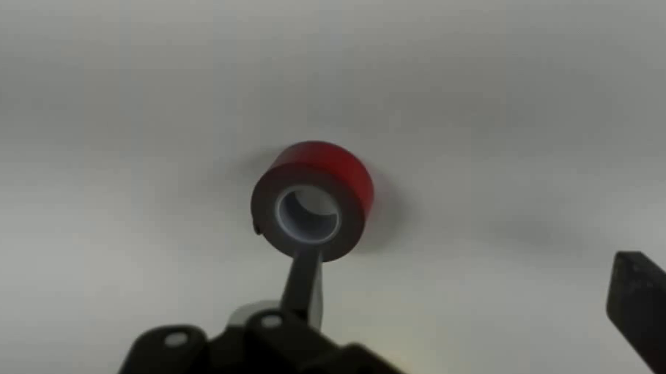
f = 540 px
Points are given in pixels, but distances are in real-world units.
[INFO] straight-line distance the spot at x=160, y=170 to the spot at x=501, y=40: 17 centimeters
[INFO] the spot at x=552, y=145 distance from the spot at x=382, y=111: 7 centimeters
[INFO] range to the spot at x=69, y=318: 35 centimeters
